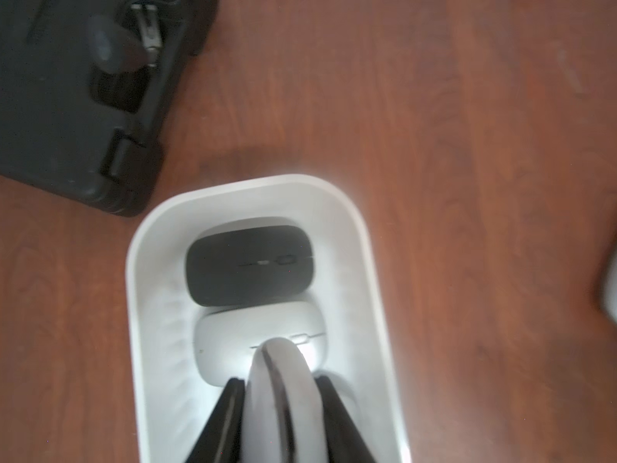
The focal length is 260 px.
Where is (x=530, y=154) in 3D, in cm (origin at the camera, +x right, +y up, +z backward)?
(20.4, 6.7, -26.8)

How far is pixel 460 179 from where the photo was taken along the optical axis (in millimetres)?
260

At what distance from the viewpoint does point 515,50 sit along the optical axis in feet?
0.927

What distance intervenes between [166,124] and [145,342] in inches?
7.59

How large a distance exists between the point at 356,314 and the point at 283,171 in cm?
13.7

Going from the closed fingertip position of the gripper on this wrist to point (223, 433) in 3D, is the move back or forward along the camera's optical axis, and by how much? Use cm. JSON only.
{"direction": "back", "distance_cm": 3.6}

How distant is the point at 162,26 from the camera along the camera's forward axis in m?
0.211

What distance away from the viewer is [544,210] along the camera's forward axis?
0.260 meters

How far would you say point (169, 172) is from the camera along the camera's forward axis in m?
0.240

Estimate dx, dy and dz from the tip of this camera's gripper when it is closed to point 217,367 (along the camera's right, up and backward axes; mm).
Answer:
(-62, -49, -103)

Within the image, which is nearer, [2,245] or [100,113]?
[100,113]

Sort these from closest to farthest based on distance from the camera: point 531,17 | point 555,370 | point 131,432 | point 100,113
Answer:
point 100,113, point 131,432, point 555,370, point 531,17

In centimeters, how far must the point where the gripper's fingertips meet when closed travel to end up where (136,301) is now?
12.5

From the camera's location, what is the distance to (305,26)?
274 millimetres

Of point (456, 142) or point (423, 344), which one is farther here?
point (456, 142)

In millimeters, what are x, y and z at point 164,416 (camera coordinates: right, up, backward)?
(-103, -124, -172)

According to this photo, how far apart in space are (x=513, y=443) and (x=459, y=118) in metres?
0.269

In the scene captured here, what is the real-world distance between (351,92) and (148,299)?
25.2 centimetres

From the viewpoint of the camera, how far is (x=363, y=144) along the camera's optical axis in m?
0.259

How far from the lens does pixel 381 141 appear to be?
261 millimetres

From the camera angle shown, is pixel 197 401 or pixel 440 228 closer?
pixel 197 401

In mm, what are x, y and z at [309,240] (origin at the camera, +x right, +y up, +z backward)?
(-1, -8, -226)

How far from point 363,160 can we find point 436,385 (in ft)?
0.644

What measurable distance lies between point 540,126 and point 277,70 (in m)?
0.256

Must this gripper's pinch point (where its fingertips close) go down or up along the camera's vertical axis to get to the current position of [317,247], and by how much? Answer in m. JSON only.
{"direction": "up", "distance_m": 0.040}

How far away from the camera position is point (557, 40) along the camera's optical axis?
0.940 ft

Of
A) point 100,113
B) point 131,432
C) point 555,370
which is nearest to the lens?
point 100,113
